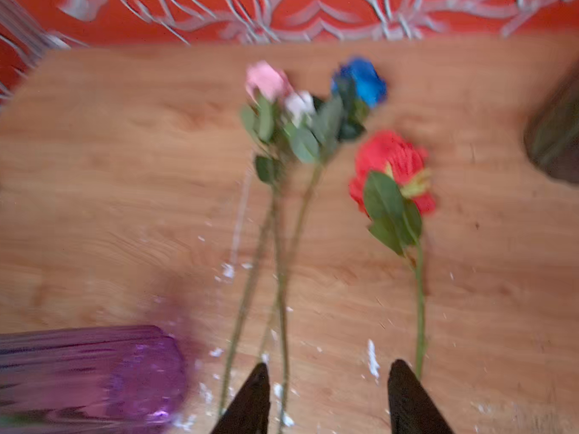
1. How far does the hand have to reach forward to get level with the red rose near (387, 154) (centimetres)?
22.7 cm.
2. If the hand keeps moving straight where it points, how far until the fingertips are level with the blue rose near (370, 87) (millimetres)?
305 mm.
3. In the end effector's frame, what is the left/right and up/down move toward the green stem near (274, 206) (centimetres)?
Left 6.7 cm, down 6.5 cm.
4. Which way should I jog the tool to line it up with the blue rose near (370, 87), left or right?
Right.
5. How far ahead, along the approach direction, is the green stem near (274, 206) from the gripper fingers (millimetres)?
257 mm.
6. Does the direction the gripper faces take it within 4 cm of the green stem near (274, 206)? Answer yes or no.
No.
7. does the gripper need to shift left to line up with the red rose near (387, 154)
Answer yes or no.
No.
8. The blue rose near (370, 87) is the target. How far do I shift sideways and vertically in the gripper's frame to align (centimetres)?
Right 5.2 cm, up 5.9 cm.
